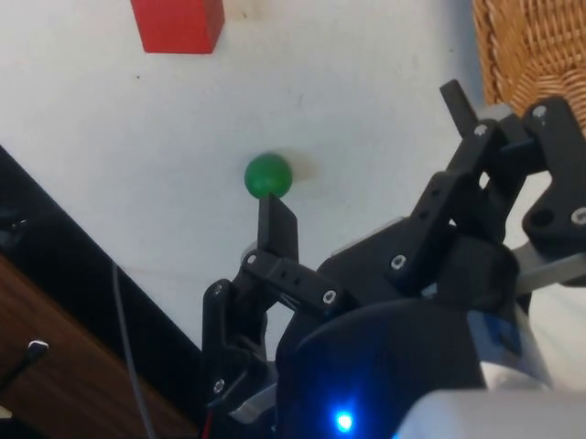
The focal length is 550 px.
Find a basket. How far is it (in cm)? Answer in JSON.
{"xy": [530, 46], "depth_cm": 39.6}
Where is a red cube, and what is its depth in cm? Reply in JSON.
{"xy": [177, 25], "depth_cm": 37.9}
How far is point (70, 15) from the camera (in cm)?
43.7
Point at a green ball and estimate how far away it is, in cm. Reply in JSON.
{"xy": [268, 174], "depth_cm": 49.6}
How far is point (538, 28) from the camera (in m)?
0.388
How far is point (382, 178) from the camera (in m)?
0.529
